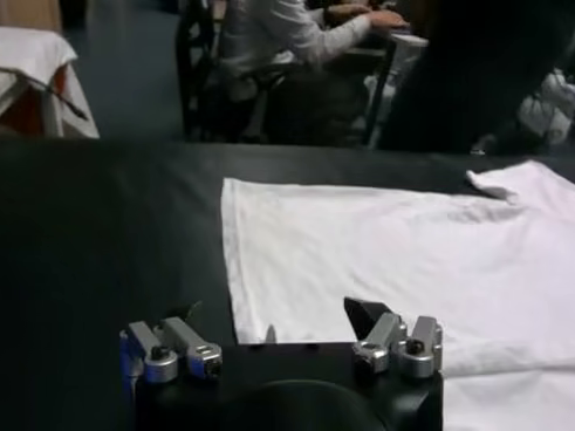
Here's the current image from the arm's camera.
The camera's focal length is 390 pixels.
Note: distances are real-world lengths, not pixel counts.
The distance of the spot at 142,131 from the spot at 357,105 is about 1.33 meters.
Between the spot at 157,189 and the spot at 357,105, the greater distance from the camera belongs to the spot at 357,105.
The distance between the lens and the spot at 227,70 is 1.52 meters.
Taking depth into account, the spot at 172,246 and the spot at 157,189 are 0.10 meters apart.
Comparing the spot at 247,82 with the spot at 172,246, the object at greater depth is the spot at 247,82.
